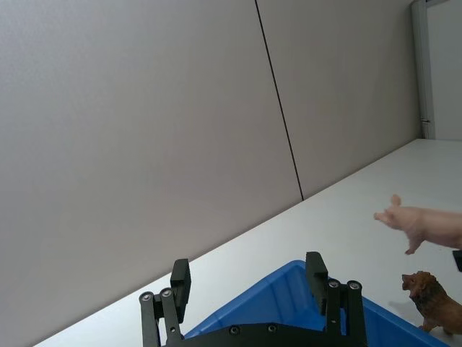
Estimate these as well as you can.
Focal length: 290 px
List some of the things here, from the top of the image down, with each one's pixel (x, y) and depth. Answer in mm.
blue plastic bin: [283, 296], 342 mm
brown lion figurine: [430, 298], 272 mm

